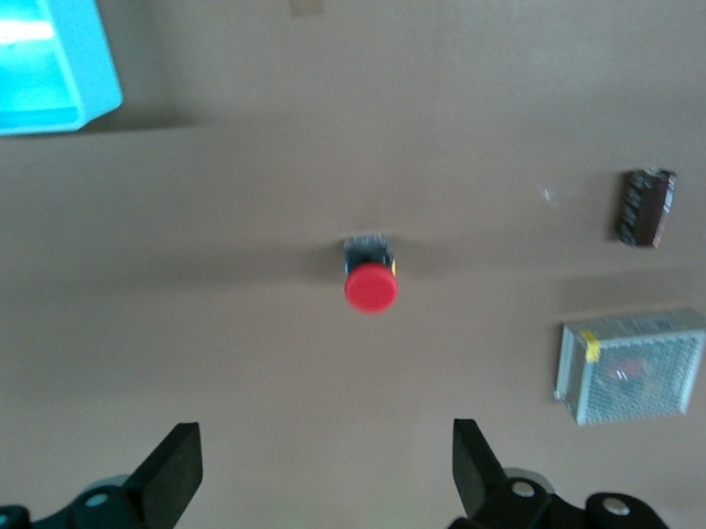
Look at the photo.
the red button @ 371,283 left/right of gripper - Right
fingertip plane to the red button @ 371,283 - 5.8 inches
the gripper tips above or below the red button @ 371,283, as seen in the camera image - Below
